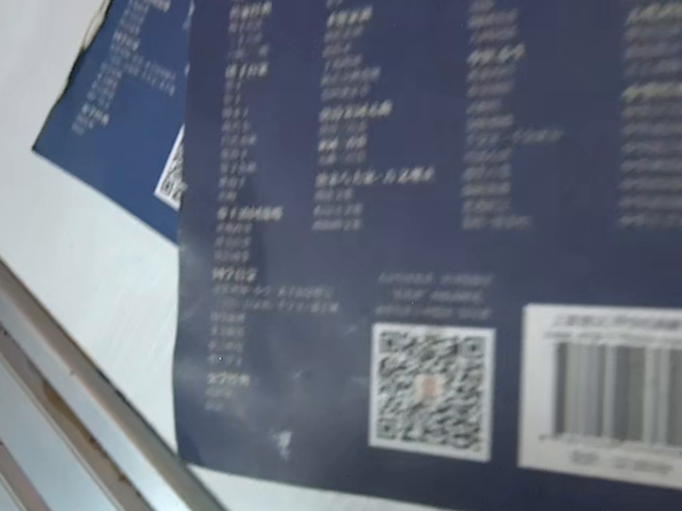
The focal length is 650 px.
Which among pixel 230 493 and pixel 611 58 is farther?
pixel 230 493

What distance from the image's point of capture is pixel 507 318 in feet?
0.50

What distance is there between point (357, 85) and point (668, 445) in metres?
0.10

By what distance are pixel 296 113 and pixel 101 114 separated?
82 mm

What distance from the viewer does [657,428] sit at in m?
0.14

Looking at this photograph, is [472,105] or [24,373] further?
[24,373]

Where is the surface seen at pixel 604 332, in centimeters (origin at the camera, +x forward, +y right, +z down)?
(14.3, 5.4, 1.6)

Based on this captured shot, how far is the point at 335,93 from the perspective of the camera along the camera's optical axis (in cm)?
17.3

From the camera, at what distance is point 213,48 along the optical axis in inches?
7.64

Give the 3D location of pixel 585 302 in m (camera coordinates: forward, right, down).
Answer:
(0.145, 0.051, 0.010)

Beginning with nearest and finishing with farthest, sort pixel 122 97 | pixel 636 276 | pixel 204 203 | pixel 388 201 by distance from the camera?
pixel 636 276 < pixel 388 201 < pixel 204 203 < pixel 122 97

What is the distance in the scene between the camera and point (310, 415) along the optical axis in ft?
0.55

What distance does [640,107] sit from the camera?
14.5 centimetres

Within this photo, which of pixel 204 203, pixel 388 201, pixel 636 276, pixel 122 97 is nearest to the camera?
pixel 636 276

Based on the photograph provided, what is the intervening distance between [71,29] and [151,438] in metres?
0.14

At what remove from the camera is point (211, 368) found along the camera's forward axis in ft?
0.60

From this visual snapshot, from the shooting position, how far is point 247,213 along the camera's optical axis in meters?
0.18

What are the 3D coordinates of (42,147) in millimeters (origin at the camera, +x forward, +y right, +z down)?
(231, -111, -37)

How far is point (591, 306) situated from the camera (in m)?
0.14

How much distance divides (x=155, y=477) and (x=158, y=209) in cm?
7.7

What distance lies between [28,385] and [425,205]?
5.99 inches

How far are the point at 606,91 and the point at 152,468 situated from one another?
15.1 cm

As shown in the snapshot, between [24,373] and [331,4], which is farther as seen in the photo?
[24,373]
